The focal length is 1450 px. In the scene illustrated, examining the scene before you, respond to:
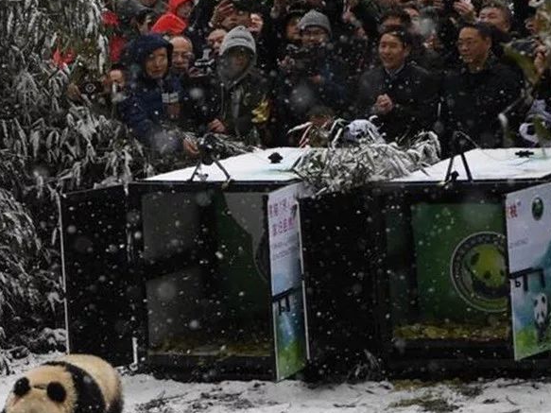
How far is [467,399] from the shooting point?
9020 mm

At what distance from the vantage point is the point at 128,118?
38.1ft

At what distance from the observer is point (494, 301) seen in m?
9.79

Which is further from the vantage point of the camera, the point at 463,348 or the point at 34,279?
the point at 34,279

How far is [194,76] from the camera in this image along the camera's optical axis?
12.3m

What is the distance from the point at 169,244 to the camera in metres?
10.4

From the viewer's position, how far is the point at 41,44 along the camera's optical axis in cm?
1126

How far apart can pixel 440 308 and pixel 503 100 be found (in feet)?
5.24

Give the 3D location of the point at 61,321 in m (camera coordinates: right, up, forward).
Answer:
(-1.67, -0.90, 11.29)

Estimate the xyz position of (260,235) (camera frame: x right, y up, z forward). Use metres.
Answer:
(-0.11, -0.21, 10.58)

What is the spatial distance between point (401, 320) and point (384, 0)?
15.8 feet

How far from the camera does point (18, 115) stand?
11381mm

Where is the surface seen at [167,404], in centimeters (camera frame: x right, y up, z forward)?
(-70, -129, 939)

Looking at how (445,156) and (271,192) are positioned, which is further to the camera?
(445,156)

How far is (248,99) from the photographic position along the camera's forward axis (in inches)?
487

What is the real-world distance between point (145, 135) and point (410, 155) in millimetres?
2486

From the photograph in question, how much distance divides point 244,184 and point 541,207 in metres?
1.93

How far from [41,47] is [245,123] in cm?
201

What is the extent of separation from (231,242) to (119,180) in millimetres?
1101

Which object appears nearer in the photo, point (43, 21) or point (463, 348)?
point (463, 348)

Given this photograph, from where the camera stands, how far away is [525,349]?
9.00m
